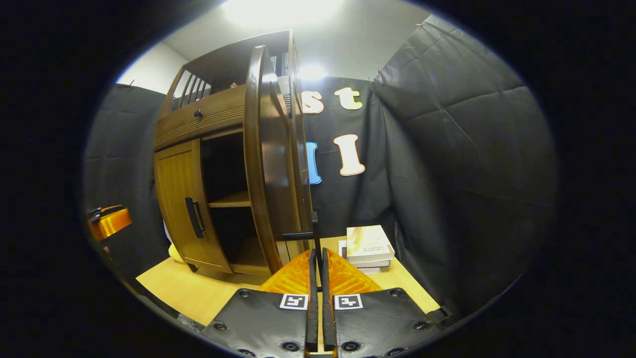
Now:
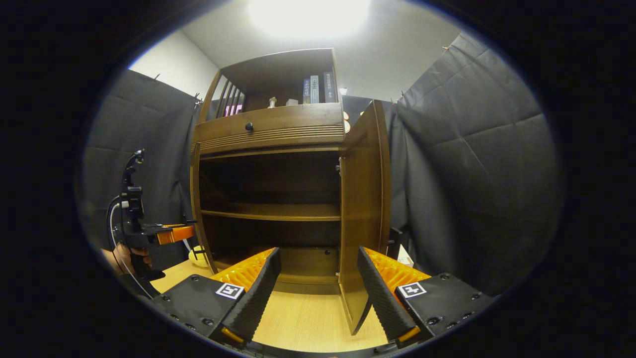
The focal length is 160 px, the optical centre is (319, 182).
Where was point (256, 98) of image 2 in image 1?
[221, 87]
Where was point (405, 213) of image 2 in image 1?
[388, 193]
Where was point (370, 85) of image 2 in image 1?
[345, 65]
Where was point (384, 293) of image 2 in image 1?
on the gripper
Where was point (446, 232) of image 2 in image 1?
[434, 214]
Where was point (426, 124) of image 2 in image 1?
[402, 97]
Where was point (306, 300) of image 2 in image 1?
hidden
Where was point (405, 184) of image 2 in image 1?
[385, 163]
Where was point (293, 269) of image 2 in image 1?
[263, 261]
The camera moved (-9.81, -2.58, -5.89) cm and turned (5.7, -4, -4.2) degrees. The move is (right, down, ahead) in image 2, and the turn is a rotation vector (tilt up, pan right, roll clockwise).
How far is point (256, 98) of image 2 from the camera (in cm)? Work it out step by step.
Same point in image 1: (221, 87)
Lens distortion: too large to triangulate
Depth: about 82.7 cm
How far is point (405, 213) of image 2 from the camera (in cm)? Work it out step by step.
Same point in image 1: (388, 193)
Lens distortion: too large to triangulate
Depth: about 102.0 cm
